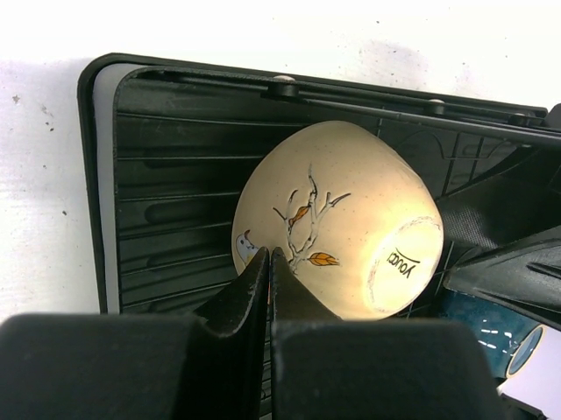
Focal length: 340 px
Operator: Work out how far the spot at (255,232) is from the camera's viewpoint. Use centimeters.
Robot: 16.7 centimeters
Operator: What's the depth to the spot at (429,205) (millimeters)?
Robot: 159 millimeters
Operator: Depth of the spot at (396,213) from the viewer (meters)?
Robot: 0.149 meters
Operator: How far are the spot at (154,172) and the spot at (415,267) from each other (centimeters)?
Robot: 14.0 centimeters
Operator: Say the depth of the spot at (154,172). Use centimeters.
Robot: 17.9 centimeters
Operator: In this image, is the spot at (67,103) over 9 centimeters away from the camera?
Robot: yes
